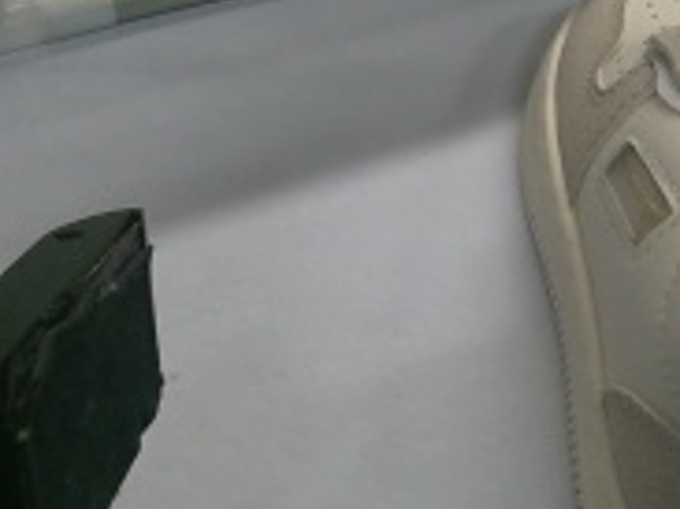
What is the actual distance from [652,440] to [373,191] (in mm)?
87

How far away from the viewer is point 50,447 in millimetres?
77

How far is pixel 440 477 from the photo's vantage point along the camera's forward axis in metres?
0.156

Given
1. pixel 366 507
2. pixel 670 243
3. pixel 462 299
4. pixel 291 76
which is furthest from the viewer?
pixel 291 76

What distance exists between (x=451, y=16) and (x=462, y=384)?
0.349 feet

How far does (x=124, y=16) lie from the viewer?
20.5cm

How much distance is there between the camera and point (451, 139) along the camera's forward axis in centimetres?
19.9

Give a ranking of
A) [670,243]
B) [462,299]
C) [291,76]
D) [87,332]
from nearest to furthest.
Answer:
[87,332] → [670,243] → [462,299] → [291,76]

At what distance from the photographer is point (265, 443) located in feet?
0.513

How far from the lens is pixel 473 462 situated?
15.8cm

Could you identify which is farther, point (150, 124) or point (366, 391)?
point (150, 124)

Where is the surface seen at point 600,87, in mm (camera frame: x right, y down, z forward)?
(54, -35, 166)

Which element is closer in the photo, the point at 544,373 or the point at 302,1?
the point at 544,373

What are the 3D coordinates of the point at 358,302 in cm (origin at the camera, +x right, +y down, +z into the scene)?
(0.4, 1.0, 17.4)

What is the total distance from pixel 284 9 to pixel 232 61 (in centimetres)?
2.3

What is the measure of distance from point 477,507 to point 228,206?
8.4 centimetres

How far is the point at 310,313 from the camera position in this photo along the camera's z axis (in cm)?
17.1

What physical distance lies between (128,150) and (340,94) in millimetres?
53

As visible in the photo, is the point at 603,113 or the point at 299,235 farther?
the point at 299,235

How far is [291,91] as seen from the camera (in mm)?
201

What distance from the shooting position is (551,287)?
172 mm

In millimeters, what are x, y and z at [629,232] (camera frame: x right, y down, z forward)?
(51, -4, 140)
